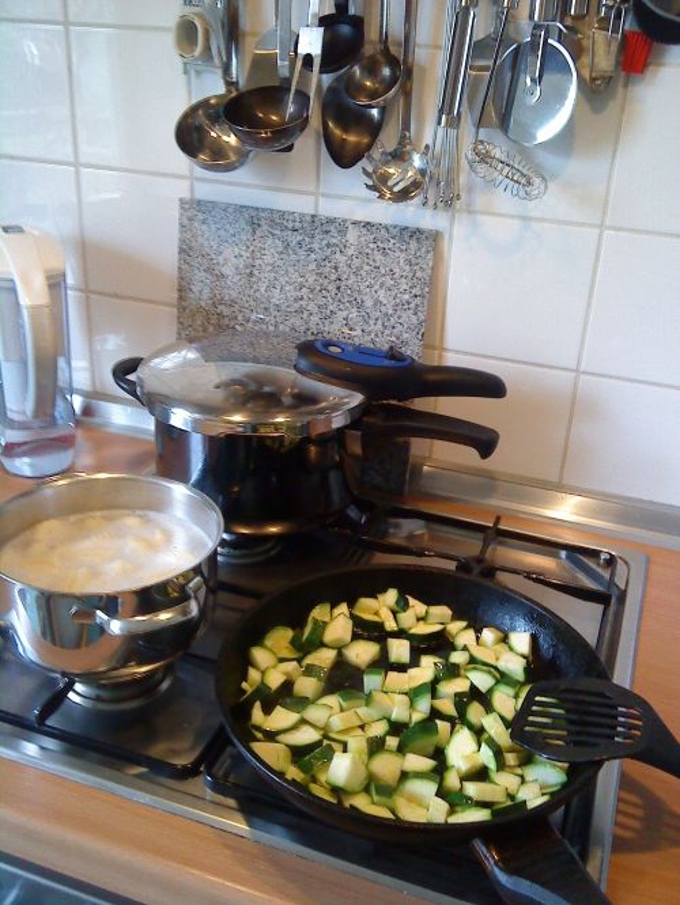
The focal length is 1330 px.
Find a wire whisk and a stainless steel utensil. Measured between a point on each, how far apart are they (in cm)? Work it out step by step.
Wire whisk: pixel (506, 170), depth: about 130.8 cm
Stainless steel utensil: pixel (268, 117), depth: about 135.4 cm
Offset in the image plane: about 24.4 cm
Depth offset = 135.4 - 130.8 = 4.6 cm
Straight-line distance = sqrt(offset in the image plane^2 + depth offset^2) = sqrt(24.4^2 + 4.6^2) = 24.8 cm
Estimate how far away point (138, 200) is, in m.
1.479
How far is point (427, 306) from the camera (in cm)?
140.0
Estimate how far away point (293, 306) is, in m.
1.456
